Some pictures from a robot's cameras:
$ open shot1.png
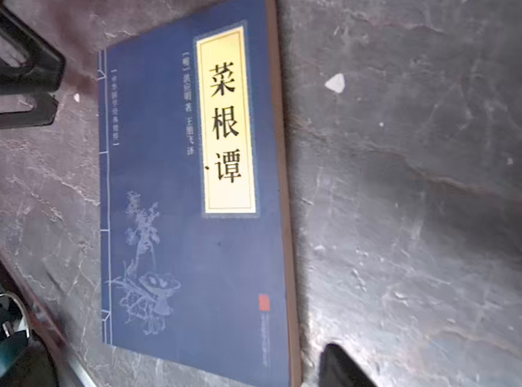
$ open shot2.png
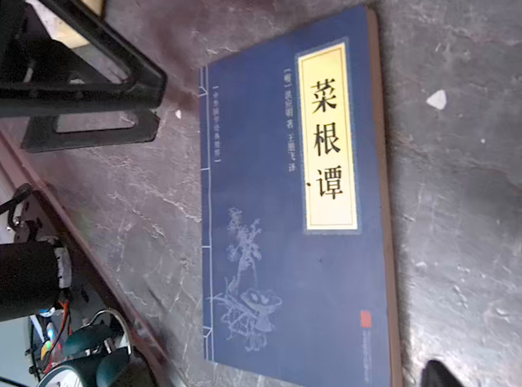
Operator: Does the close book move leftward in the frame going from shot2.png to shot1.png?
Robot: Yes.
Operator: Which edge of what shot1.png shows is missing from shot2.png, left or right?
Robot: Right.
